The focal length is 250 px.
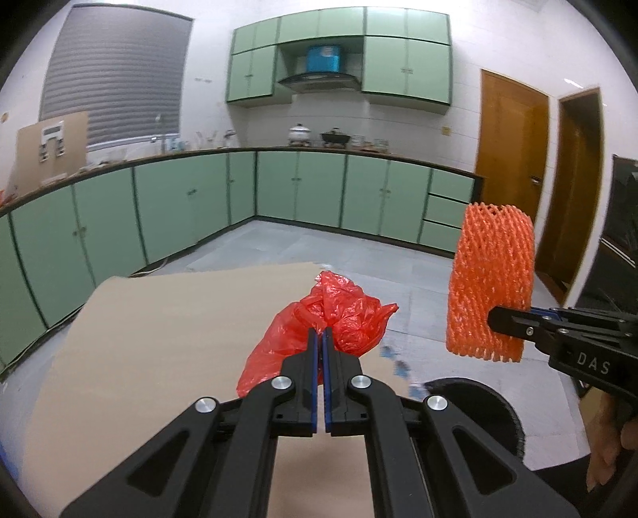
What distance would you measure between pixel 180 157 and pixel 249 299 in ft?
5.03

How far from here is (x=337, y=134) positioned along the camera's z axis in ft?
6.57

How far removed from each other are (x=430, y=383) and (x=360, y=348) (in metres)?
0.51

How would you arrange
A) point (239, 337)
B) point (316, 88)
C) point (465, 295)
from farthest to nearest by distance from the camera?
point (316, 88) → point (239, 337) → point (465, 295)

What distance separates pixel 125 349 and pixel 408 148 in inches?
102.04

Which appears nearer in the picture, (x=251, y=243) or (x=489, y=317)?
(x=489, y=317)

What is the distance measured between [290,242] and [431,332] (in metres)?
1.32

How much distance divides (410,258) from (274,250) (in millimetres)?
1079

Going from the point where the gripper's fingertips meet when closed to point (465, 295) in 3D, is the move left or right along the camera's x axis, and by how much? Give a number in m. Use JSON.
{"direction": "right", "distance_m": 0.117}

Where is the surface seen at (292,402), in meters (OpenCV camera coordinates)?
(-0.009, 0.045, 0.076)

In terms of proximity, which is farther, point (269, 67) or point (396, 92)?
point (269, 67)

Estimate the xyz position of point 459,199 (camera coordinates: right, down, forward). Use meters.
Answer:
(1.157, -0.591, 1.714)

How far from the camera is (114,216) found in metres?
1.05

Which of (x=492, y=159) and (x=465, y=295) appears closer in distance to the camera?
(x=465, y=295)

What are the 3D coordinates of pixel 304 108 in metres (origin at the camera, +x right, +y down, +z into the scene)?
(-0.165, -1.819, 2.295)

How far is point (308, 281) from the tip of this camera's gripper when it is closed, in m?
0.35

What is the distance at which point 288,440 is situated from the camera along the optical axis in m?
0.20

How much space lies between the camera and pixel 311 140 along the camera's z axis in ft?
7.87

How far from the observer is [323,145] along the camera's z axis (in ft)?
7.18

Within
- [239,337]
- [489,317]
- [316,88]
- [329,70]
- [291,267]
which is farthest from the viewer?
[316,88]

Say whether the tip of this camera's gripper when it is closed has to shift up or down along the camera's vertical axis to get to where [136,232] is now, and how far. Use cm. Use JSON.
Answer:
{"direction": "up", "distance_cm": 28.3}

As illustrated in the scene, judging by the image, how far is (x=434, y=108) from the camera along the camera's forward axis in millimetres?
1689

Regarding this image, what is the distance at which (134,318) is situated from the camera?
0.33m

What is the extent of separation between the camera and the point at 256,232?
7.129ft

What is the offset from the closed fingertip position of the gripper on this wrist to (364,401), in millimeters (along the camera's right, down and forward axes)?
(16, 10, -56)

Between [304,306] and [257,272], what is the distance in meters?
0.38

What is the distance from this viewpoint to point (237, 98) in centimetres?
207.3
